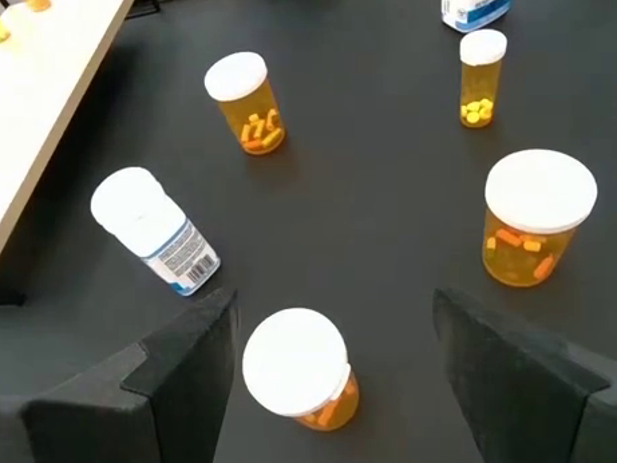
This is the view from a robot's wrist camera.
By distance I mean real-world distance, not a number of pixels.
From the point at <214, 383> to the point at <76, 245> it is 31.2 cm.
Looking at the point at <564, 260> and the point at <303, 52>, the camera sits closer to the point at <564, 260>.
By my estimate, the point at <76, 245> is 34.4 cm from the camera.
